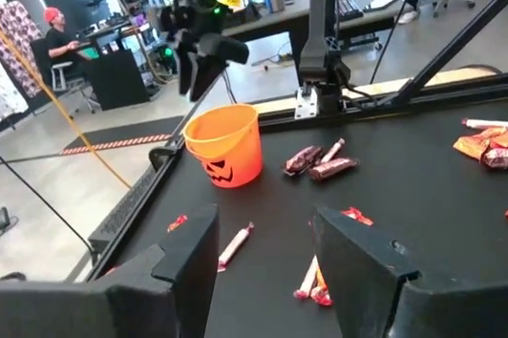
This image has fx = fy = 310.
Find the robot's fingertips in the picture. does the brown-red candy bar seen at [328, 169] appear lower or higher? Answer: Higher
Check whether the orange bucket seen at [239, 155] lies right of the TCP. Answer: No
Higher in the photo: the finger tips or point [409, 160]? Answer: Point [409, 160]
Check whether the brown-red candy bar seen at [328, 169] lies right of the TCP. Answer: Yes
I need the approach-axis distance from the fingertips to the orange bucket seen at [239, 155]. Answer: 43.4 centimeters
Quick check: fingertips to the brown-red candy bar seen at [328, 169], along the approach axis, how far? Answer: 40.5 centimeters
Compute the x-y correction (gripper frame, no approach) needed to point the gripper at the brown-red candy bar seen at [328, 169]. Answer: Right: 14.3 centimeters / down: 12.7 centimeters
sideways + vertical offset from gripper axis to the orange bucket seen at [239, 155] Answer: Left: 1.0 centimeters / down: 11.1 centimeters
